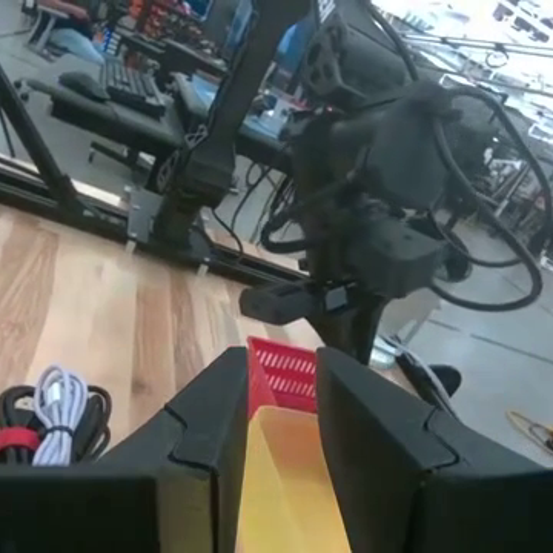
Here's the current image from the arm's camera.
**Question:** Along the tool's pointing axis, how far past the tip is the red strap at 13,437?
A. 6.8 cm
B. 13.3 cm
**Answer:** B

**Question:** In this wrist-cam shot, is the red strap at 13,437 right of the fingers?
A. No
B. Yes
**Answer:** A

**Question:** If the hand keeps moving straight where it points, how far until the fingertips are level with the yellow bin at 269,516?
A. 28.1 cm
B. 49.1 cm
C. 16.0 cm
D. 9.2 cm
**Answer:** C

